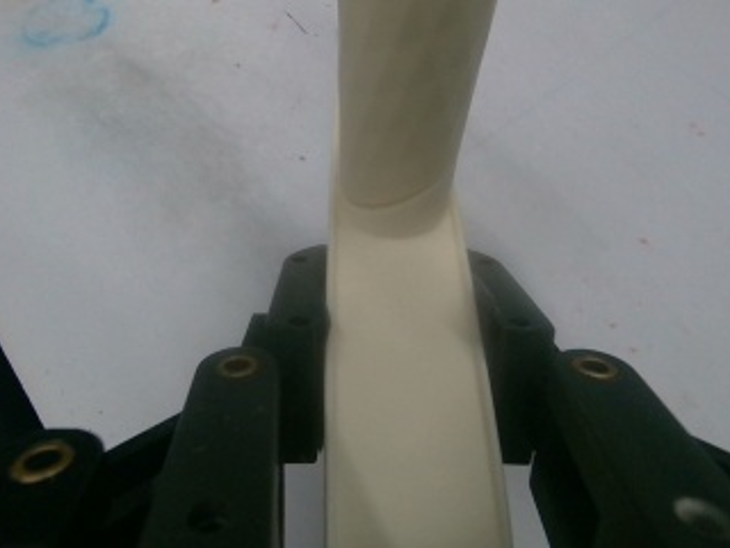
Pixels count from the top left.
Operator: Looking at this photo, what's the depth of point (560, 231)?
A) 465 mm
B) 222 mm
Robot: B)
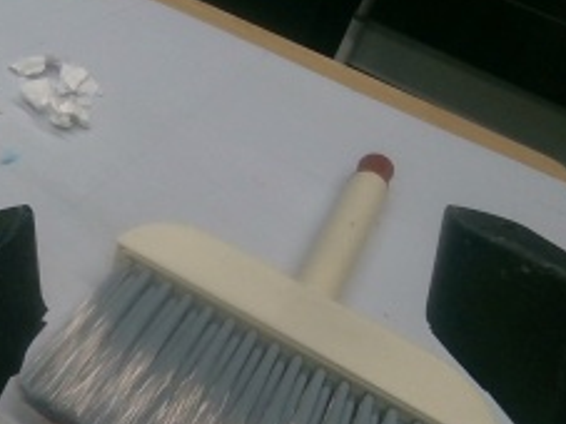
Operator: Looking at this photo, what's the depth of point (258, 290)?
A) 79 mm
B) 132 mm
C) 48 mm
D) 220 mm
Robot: D)
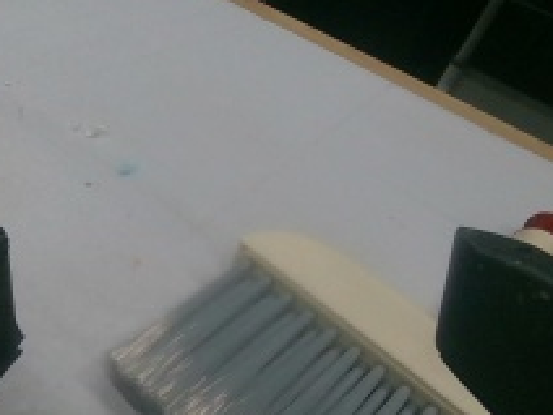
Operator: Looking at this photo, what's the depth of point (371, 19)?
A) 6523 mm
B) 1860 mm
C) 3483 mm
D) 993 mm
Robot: B)
